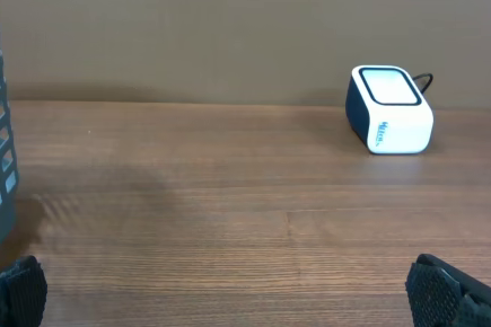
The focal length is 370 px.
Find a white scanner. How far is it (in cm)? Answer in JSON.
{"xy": [389, 114], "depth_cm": 47.5}
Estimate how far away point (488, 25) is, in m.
0.577
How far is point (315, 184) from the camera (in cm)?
43.3
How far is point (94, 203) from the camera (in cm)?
38.4
